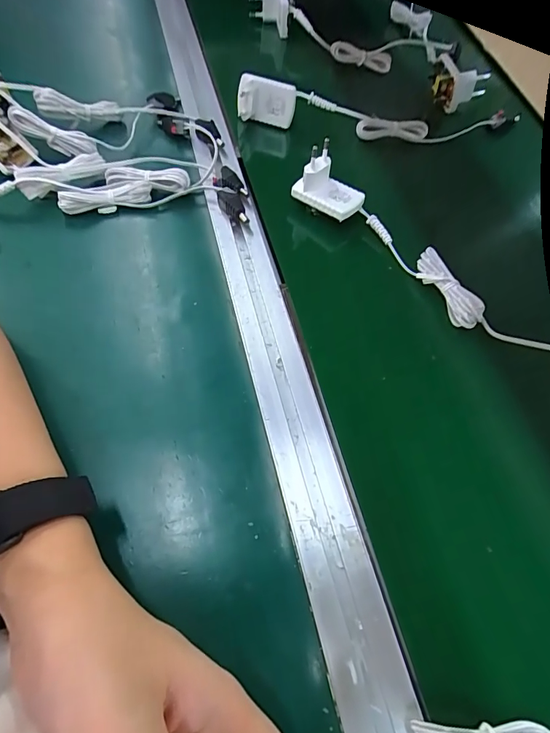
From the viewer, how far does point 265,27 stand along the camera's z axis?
1.814ft

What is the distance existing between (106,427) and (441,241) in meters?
0.539

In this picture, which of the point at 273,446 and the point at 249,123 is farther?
the point at 249,123

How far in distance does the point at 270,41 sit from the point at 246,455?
0.593 meters

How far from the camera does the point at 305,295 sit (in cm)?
43.4

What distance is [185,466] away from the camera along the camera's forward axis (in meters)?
0.263

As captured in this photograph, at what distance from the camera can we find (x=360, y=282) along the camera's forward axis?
15.93 inches

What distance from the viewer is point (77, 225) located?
361mm

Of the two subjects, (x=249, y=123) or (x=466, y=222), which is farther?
(x=466, y=222)

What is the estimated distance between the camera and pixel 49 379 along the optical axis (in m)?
0.278

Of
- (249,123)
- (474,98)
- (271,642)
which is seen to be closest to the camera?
(271,642)

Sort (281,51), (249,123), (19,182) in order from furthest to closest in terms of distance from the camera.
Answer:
(281,51) → (249,123) → (19,182)

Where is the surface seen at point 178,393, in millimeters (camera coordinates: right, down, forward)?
(-67, 19, 285)

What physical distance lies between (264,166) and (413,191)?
0.652 ft

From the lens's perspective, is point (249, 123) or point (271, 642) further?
point (249, 123)

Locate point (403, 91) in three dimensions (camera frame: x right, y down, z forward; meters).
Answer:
(0.179, -0.384, 0.573)

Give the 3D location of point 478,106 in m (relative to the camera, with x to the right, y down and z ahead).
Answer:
(0.243, -0.311, 0.491)

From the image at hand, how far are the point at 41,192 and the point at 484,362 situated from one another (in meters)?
0.443

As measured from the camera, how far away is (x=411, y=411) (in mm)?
457

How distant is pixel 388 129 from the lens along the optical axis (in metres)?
0.440

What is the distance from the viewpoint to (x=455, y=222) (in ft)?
1.902

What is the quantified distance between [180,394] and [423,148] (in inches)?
15.90

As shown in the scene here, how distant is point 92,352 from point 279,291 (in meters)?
0.148
